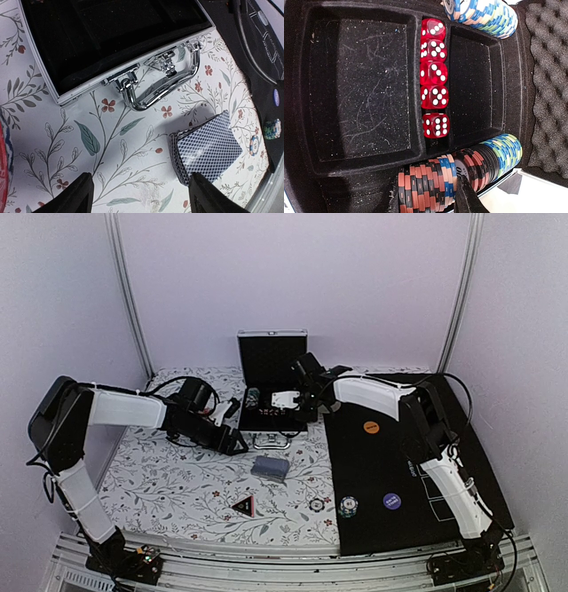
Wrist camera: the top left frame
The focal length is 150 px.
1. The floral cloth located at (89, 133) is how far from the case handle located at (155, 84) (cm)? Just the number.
8.3
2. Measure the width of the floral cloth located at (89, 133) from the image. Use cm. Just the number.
1.1
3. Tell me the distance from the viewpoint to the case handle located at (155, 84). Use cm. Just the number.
15.9
